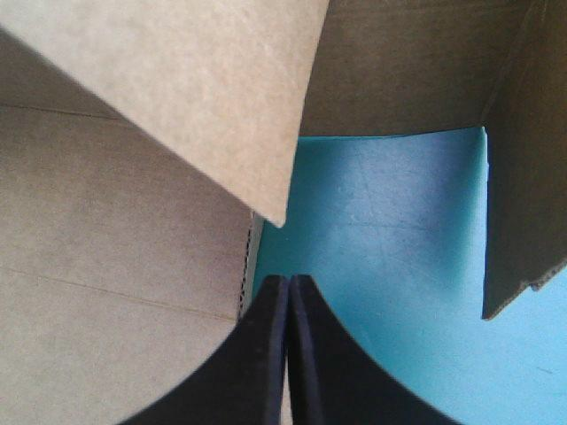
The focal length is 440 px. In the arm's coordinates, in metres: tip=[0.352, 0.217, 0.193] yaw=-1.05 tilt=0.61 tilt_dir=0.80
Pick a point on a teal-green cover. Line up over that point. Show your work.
Teal-green cover: at (382, 248)
Where the gripper would land: (321, 301)
Error right in the image ~ 0.031 m
Error up in the image ~ 0.027 m
Image right, in the arm's axes = (cos(yaw), sin(yaw)) = (cos(-1.05), sin(-1.05)) = (0.498, -0.867)
Image up, in the arm's axes = (-sin(yaw), cos(yaw)) = (0.867, 0.498)
Move = error right * image right + error up * image up = 0.031 * (0.498, -0.867) + 0.027 * (0.867, 0.498) = (0.039, -0.013) m
Goal = tip + move = (0.352, 0.217) + (0.039, -0.013) = (0.391, 0.204) m
Length of the move = sqrt(0.039**2 + (-0.013)**2) = 0.041 m
Lined up before the move (within 0.02 m)? 0.041 >= 0.02, so no
